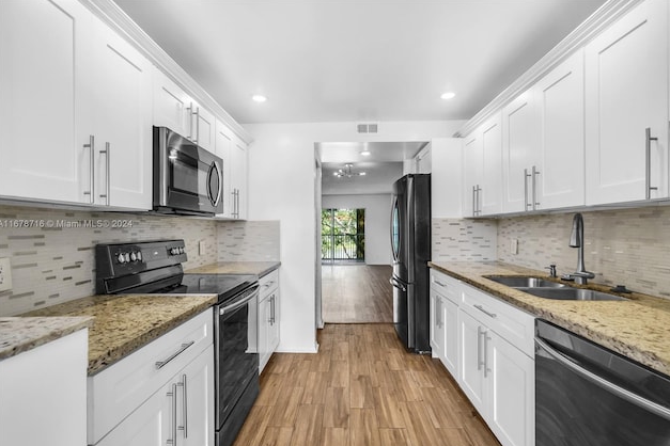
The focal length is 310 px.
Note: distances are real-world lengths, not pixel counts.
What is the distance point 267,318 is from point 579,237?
92.3 inches

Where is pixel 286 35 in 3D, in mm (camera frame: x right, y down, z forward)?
(-285, -1114, 1838)

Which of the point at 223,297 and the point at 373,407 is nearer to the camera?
the point at 223,297

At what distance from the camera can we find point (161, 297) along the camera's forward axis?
5.15ft

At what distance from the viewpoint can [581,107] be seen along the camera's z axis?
151cm

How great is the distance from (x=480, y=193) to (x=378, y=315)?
2.42 metres

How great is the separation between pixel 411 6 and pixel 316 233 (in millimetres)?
2576

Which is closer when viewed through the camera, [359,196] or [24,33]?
[24,33]

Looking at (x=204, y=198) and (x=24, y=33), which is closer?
(x=24, y=33)

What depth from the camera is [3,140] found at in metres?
0.89

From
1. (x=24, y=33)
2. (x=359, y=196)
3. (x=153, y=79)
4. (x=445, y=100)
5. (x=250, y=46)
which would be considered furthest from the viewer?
(x=359, y=196)

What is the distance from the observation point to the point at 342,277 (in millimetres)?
7776

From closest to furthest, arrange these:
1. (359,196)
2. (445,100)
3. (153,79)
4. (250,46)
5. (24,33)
(24,33), (153,79), (250,46), (445,100), (359,196)

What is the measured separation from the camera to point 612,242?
5.72ft

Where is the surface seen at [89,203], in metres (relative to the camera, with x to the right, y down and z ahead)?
(-0.95, -0.08, 1.20)

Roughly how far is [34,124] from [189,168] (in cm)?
90

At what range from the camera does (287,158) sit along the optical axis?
328cm

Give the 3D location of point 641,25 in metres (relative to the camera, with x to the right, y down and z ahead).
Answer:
(1.20, -0.77, 1.19)

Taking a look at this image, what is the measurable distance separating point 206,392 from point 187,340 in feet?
1.23

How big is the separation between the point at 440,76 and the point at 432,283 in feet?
5.95

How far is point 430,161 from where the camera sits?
10.6 feet

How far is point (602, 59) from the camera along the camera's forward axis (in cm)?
138

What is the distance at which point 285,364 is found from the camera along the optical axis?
9.54 ft
